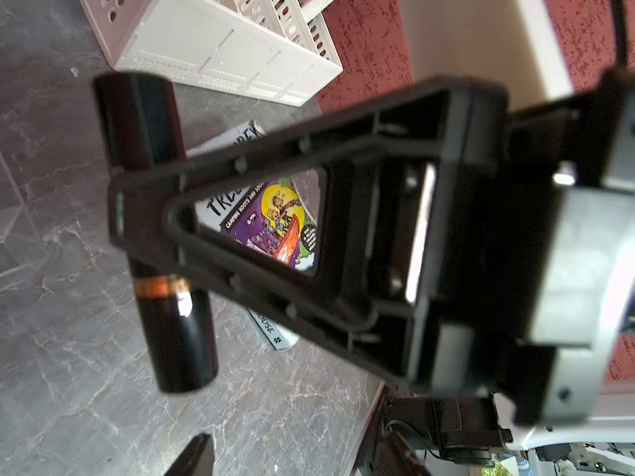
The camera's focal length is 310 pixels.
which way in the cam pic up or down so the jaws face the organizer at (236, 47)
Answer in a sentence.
The gripper should go up.
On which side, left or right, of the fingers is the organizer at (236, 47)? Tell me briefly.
My answer: left.
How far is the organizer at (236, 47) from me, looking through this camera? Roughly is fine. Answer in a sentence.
It's about 31 cm away.
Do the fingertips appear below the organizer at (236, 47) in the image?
Yes.
